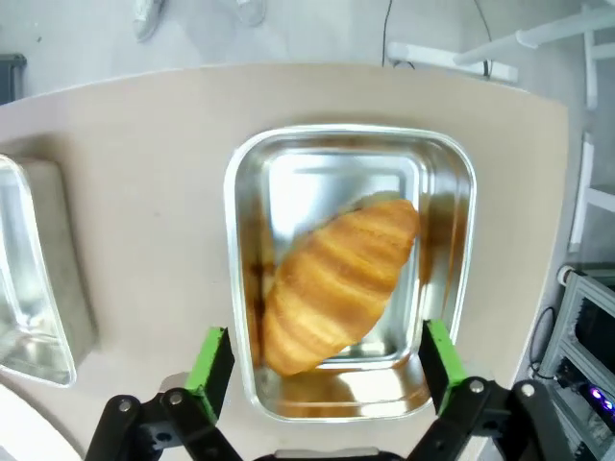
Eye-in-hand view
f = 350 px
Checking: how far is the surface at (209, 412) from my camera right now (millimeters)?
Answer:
Maybe 103 millimeters.
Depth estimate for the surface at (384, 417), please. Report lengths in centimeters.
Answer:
The camera is 20.9 centimeters from the surface at (384, 417).
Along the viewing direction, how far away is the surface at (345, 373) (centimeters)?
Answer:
Somewhere near 25.0 centimeters.
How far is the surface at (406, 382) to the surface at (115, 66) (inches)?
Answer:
Best guess: 45.4 inches.
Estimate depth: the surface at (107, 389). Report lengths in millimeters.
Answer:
Estimated at 274 millimeters.
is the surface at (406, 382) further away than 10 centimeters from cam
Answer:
yes
